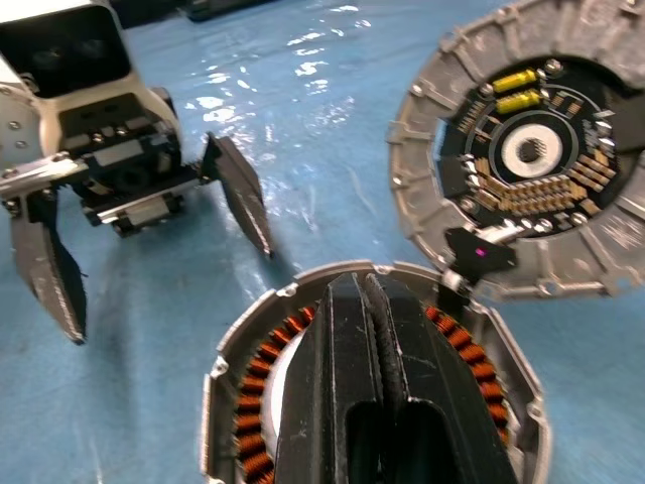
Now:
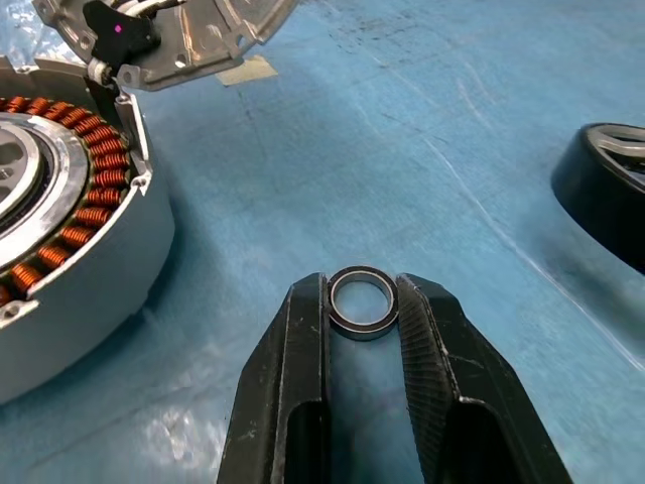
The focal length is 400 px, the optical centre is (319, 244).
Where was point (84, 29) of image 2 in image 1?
[442, 246]
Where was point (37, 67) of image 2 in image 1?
[393, 267]
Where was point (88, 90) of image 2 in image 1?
[436, 290]
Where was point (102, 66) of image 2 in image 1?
[458, 277]
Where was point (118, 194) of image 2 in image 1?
[504, 410]
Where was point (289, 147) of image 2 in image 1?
[584, 324]
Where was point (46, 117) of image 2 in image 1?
hidden
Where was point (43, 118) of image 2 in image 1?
hidden
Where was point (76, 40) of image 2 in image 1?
[432, 254]
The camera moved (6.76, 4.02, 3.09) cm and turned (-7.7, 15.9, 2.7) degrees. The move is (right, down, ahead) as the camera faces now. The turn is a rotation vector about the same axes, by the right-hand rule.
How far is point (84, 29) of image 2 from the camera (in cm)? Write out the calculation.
In image 1: (442, 246)
Lens distortion: small
Without the rotation = (442, 246) rotated by (7.7, -15.9, -2.7) degrees = (326, 190)
Shift in x = 326 - 84 = 242 px
Pixels from centre = 326 - 319 = 7 px
Depth = (focal length * move right - pixels from centre * move ahead) / shift = (400 * 6.76 - 7 * 3.09) / 242 = (2704 - 21.63) / 242 = 2682.37 / 242 = 11.1 cm
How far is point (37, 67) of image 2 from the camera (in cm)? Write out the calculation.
In image 1: (393, 267)
Lens distortion: small
Without the rotation = (393, 267) rotated by (7.7, -15.9, -2.7) degrees = (281, 212)
Shift in x = 281 - 37 = 244 px
Pixels from centre = 281 - 319 = -38 px
Depth = (focal length * move right - pixels from centre * move ahead) / shift = (400 * 6.76 - (-38) * 3.09) / 244 = (2704 - (-117.42)) / 244 = 2821.42 / 244 = 11.6 cm
